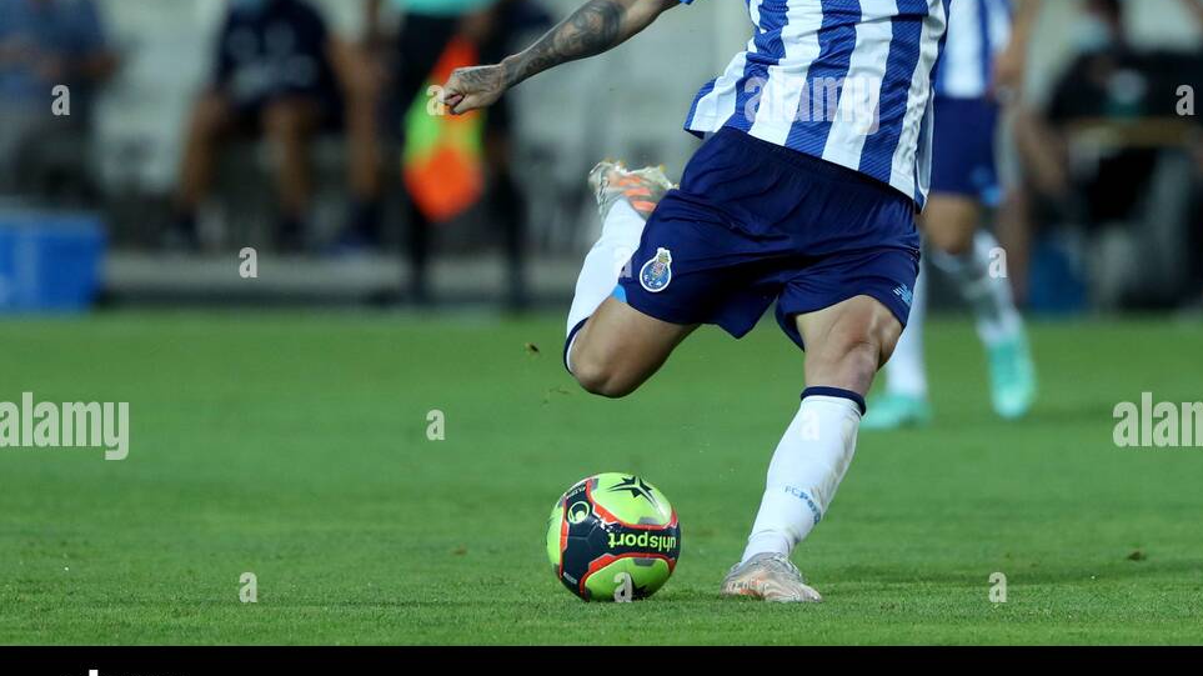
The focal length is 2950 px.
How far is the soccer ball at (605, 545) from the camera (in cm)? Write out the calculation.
Edges: (545, 537), (681, 537)
Real size ≈ 28.8 cm
Size in pixels = 681 - 545 = 136 px
Depth = focal length × real size / size in pixels = 2950 × 28.8 / 136 = 624.7 cm
